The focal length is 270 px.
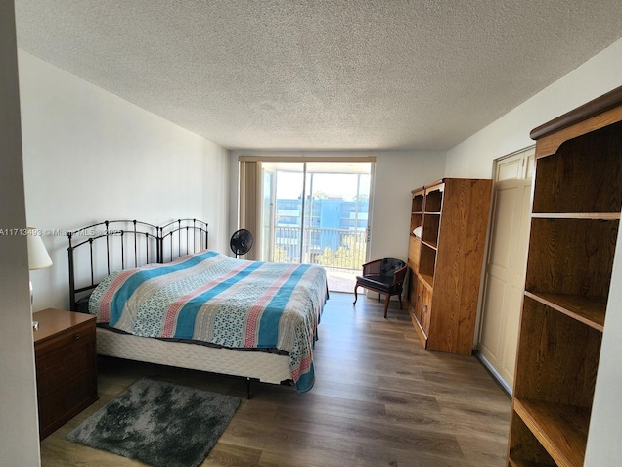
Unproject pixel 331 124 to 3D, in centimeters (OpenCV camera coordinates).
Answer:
(23, -124, 307)

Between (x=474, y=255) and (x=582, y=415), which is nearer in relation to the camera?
(x=582, y=415)

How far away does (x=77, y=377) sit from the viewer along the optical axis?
184 cm

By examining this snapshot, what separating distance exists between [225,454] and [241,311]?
2.78 feet

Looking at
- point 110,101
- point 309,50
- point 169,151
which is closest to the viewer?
point 309,50

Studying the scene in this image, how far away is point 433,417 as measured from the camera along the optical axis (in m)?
1.95

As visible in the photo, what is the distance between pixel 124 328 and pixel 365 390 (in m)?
1.99

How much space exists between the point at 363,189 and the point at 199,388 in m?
4.37

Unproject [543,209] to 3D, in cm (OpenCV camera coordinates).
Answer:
(108, -11, 126)

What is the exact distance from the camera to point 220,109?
2.73 metres

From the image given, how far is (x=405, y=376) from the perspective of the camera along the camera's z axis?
2422 mm

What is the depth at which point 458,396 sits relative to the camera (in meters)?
2.21

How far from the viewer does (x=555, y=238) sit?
122cm

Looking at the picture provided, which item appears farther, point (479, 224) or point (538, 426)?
point (479, 224)

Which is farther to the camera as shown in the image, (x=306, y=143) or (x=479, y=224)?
(x=306, y=143)

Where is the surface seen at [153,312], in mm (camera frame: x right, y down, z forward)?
(-1228, 615, 2088)

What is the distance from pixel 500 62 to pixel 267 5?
146cm

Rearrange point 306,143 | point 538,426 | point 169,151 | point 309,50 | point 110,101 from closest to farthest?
1. point 538,426
2. point 309,50
3. point 110,101
4. point 169,151
5. point 306,143

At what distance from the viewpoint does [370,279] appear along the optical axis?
408cm

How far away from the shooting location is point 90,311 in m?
2.18

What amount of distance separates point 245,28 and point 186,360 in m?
2.28

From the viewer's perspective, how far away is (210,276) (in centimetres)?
292

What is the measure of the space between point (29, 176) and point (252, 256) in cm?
330
